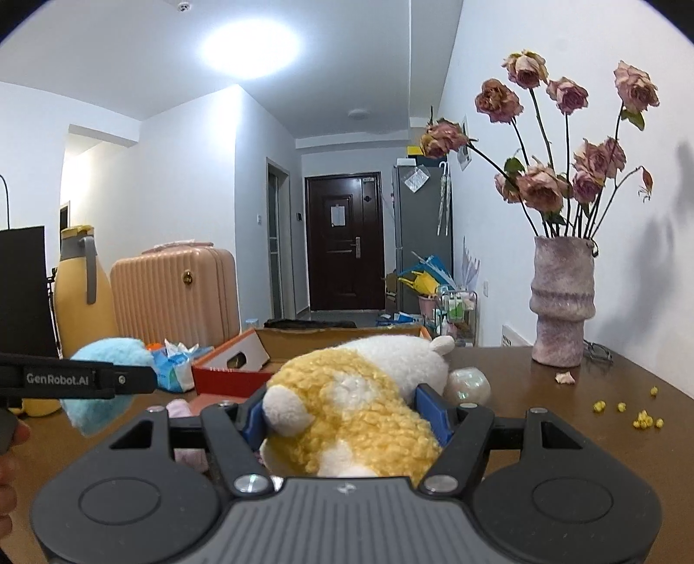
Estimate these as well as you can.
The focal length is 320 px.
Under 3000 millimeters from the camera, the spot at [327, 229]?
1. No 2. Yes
1
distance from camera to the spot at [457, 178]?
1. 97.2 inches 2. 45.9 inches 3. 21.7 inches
1
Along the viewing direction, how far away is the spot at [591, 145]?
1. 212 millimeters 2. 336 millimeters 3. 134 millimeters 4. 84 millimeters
2
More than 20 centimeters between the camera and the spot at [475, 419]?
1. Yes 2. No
2
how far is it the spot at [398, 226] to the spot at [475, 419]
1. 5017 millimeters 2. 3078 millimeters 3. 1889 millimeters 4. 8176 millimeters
2
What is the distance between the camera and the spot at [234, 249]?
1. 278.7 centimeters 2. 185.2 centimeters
1
